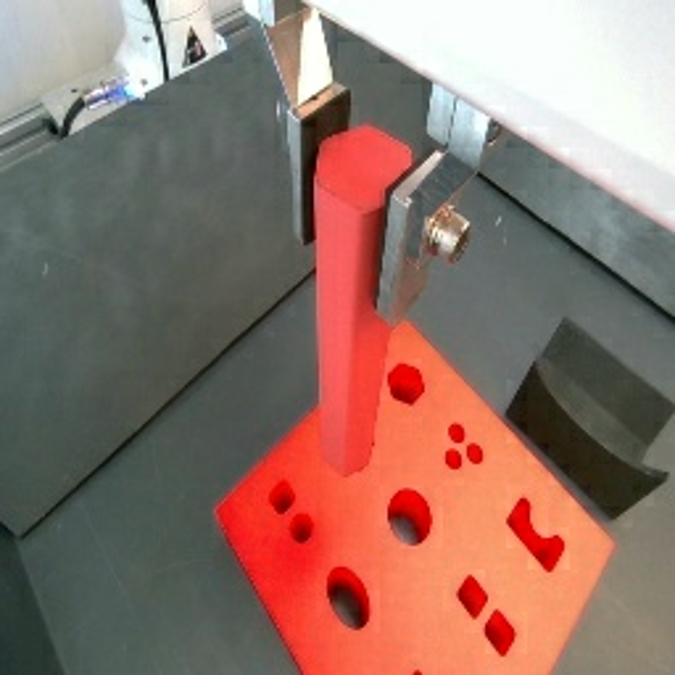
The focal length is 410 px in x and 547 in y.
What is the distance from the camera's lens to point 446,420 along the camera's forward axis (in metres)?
0.372

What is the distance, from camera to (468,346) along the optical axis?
0.470 metres

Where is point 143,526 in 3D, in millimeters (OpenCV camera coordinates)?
(-169, 127, 372)

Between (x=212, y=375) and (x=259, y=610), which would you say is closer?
(x=259, y=610)

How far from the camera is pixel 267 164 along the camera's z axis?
1.535ft

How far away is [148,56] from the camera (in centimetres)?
51.7

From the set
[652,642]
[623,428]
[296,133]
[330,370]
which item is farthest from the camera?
[623,428]

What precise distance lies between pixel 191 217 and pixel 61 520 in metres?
0.247

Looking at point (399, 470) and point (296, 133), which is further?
point (399, 470)

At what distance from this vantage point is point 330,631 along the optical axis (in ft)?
0.964

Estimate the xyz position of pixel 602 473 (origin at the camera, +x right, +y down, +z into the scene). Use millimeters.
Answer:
(245, 90, 368)

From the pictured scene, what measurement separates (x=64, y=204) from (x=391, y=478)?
0.337 m

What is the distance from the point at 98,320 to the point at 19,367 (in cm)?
6.7

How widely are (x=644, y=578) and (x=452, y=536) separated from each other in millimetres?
187

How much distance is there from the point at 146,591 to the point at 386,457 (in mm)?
222

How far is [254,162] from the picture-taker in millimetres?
459

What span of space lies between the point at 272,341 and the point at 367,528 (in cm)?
20.2

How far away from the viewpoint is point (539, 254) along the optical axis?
538mm

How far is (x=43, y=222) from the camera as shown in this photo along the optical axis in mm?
351

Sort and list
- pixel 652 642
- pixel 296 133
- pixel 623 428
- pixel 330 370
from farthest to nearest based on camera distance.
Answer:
pixel 623 428 > pixel 652 642 > pixel 330 370 > pixel 296 133

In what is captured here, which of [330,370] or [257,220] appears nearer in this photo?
[330,370]

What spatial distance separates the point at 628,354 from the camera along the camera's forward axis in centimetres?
46.8

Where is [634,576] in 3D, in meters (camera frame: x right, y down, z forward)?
(0.268, 0.156, 0.360)
